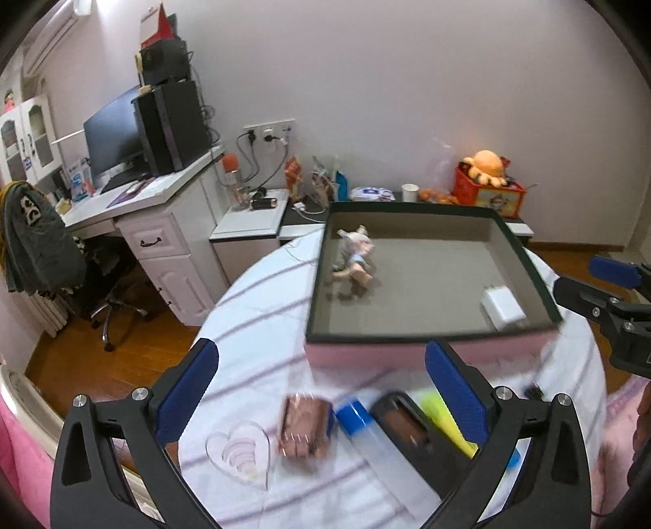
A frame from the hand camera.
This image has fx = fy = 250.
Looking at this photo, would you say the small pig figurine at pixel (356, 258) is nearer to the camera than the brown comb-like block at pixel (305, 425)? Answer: No
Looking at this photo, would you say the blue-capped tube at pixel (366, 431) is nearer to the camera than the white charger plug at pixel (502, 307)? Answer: Yes
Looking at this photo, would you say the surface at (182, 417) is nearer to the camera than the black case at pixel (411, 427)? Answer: Yes
